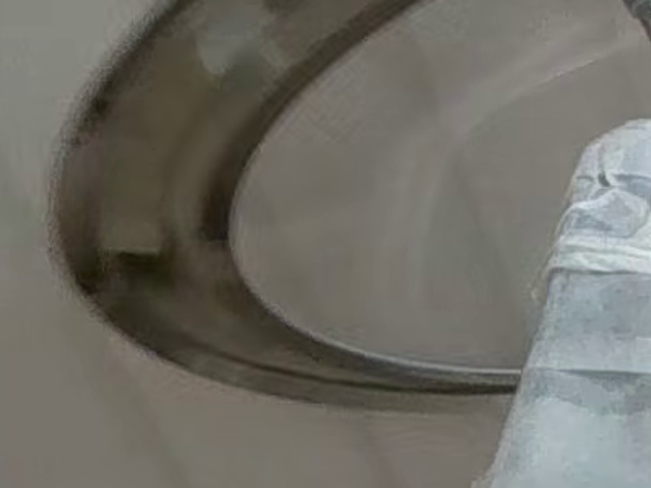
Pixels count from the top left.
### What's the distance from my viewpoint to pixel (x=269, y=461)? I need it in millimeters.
around 481 mm

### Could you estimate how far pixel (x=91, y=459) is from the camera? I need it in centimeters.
around 47.3 cm

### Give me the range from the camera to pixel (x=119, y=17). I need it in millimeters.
around 403 mm

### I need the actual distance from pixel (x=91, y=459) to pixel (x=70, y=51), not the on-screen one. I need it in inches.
around 6.7 in

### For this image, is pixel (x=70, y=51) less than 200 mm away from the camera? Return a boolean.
false

